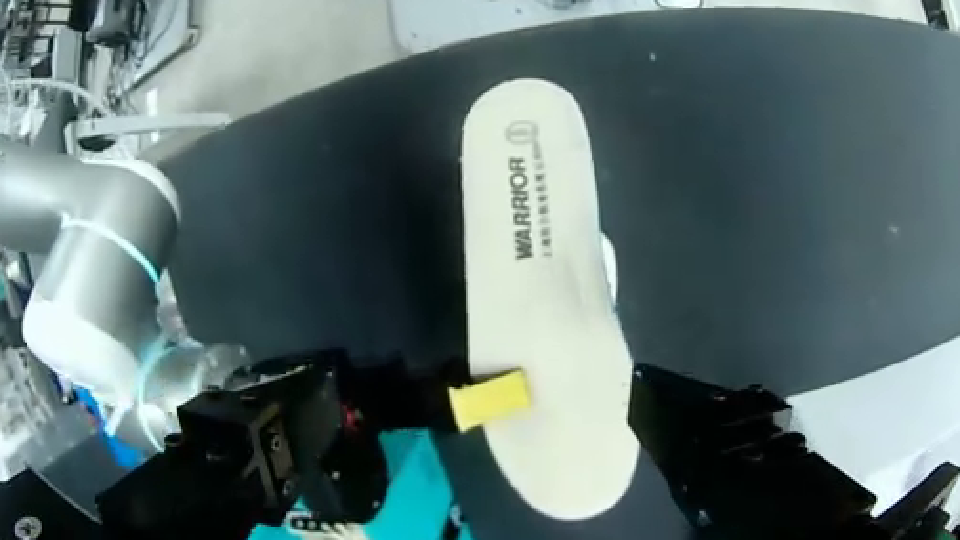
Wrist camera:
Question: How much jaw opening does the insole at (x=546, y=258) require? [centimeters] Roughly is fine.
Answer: roughly 7 centimeters

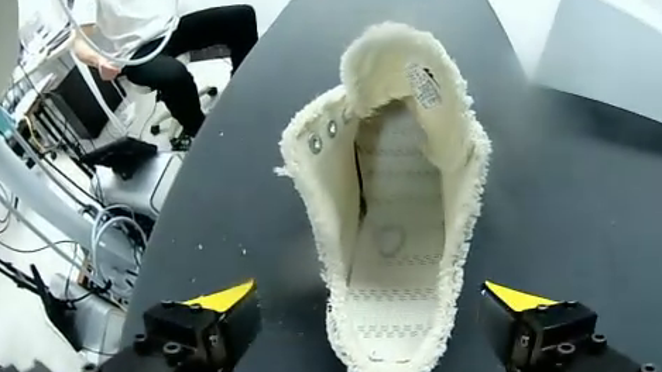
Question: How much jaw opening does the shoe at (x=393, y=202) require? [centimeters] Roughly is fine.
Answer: roughly 9 centimeters

